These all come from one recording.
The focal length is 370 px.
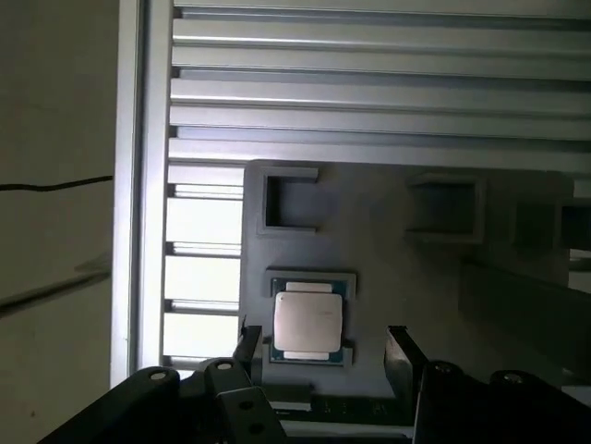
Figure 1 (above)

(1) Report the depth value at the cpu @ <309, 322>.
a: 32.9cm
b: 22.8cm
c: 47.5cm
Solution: b
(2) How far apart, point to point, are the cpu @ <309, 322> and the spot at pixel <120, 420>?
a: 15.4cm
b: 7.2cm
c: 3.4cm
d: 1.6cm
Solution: a
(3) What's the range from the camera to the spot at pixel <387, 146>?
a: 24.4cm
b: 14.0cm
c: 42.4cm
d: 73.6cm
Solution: a
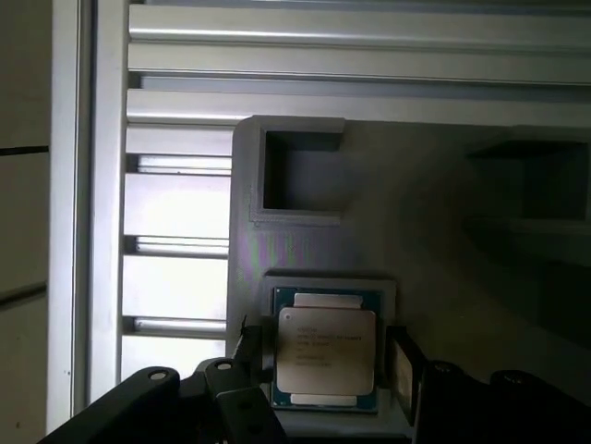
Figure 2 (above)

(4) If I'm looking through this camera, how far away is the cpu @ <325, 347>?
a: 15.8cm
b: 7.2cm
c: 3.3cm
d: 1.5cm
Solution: a
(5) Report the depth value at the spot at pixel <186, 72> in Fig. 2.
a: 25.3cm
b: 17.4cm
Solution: b
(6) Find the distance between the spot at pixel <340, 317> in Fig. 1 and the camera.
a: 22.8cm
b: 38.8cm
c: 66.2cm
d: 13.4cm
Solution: a
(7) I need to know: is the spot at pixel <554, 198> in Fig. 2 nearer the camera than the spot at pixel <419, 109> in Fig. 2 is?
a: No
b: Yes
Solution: b
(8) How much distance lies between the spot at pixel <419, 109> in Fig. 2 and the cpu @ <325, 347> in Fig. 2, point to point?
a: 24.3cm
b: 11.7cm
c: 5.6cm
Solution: b
